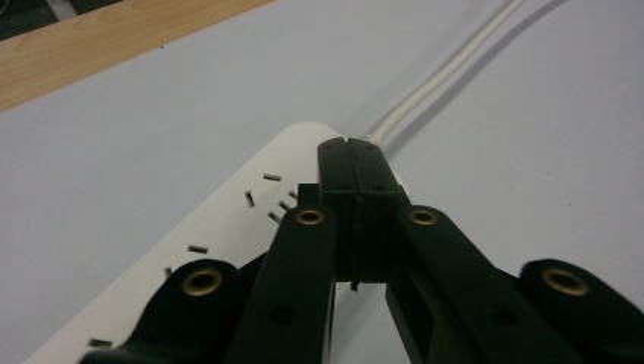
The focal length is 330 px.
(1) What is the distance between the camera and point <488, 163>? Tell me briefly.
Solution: Its depth is about 7.8 inches.
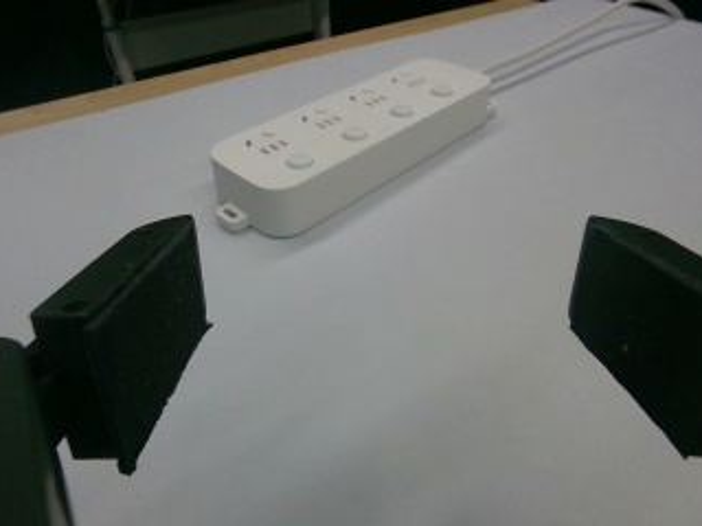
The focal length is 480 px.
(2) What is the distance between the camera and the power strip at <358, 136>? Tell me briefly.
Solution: Its depth is about 10.7 inches.
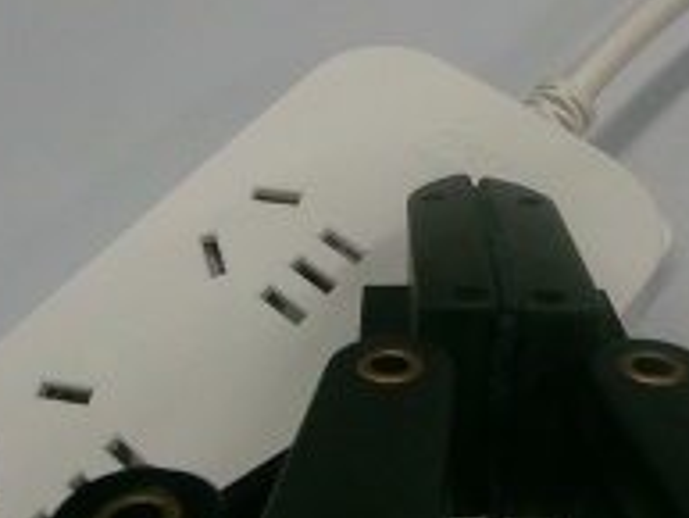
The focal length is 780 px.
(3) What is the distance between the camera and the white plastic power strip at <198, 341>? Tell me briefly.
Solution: Its depth is about 4.4 inches.
